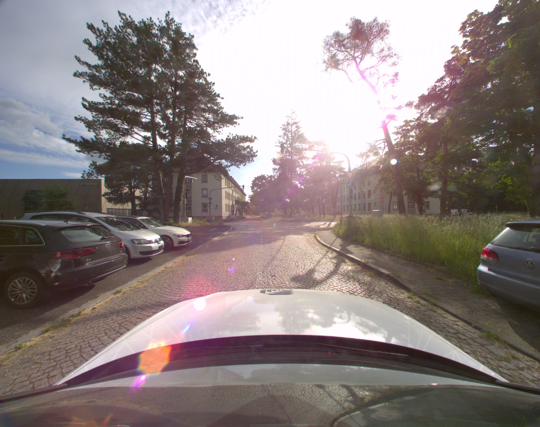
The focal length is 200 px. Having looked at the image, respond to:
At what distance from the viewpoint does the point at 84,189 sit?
4817cm

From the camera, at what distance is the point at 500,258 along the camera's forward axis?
9.86 ft

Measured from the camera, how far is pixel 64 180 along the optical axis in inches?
1879

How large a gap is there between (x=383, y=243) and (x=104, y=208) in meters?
61.3

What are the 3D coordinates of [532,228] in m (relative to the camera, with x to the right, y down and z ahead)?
(3.70, 0.23, 2.89)

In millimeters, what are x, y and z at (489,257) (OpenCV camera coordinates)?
(3460, 711, 3243)

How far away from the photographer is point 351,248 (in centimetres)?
843

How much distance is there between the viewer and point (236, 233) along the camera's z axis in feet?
54.0

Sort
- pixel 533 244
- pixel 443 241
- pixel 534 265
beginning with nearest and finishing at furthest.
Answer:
pixel 534 265 → pixel 533 244 → pixel 443 241

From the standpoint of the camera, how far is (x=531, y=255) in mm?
2692

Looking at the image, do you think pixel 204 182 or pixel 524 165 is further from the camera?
pixel 204 182

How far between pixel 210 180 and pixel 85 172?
1161 inches

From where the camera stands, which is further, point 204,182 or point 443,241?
point 204,182

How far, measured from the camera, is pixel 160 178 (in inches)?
848

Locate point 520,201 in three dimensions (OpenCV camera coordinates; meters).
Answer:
(20.60, -0.92, 16.86)

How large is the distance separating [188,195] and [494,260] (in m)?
57.9

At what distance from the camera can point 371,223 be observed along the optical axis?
911 cm

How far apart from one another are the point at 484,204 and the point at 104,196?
345 ft

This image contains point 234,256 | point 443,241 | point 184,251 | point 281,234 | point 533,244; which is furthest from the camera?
point 281,234

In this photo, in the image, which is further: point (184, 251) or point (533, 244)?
point (184, 251)

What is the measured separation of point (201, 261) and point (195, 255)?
1452 millimetres

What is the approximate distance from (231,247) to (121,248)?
4906 mm

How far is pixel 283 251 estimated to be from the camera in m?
8.07
